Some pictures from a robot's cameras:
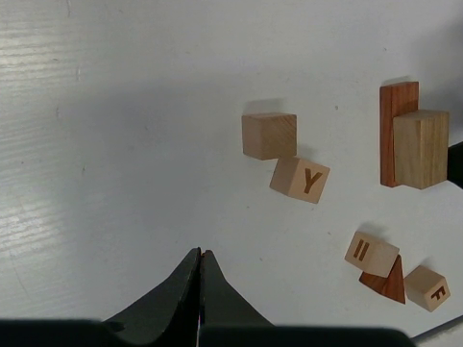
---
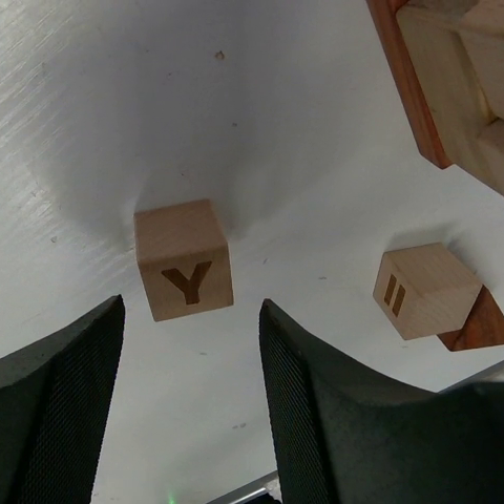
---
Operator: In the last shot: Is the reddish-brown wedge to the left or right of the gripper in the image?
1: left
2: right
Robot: 2
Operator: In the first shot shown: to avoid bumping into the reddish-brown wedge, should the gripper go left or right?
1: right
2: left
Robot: 2
